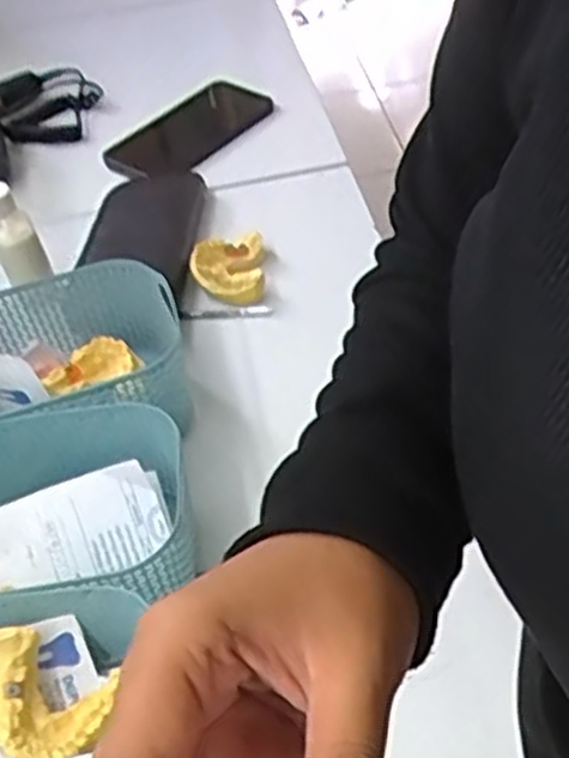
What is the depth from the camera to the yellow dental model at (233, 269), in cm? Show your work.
Edges: (189, 270), (264, 270)
Real span parallel to the image plane ≈ 5.8 cm
Span in the image = 264 - 189 = 75 px
Focal length ≈ 890 px
Depth = focal length * real span / span in the image = 890 * 5.8 / 75 = 68.8 cm
